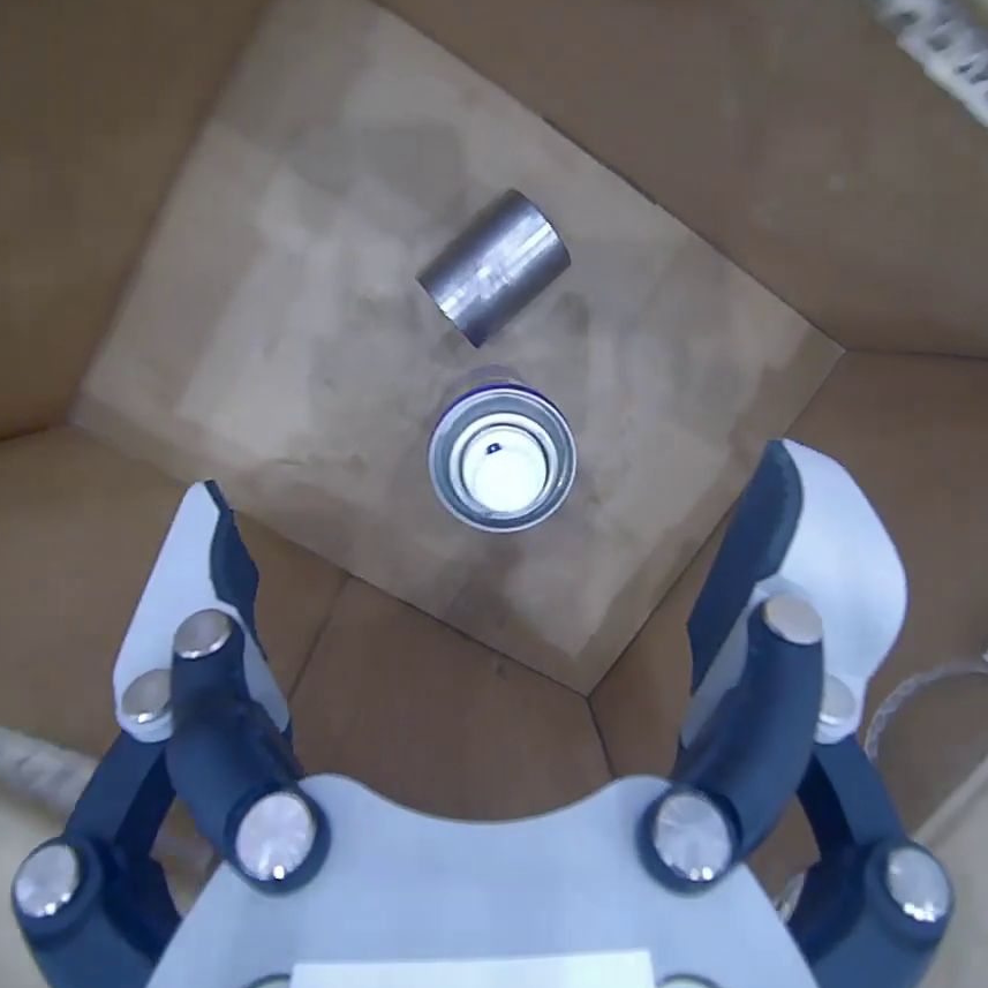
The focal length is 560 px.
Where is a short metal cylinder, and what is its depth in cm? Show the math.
Location: (508, 255)
Endpoints: (445, 313), (546, 219)
Size in pixels = sqrt((546 - 445)^2 + (313 - 219)^2) = 138 px
Physical size ≈ 5.5 cm
Depth = focal length * physical size / size in pixels = 560 * 5.5 / 138 = 22.3 cm
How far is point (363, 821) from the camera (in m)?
0.061
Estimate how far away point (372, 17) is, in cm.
22.4
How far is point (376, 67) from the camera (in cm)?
22.8
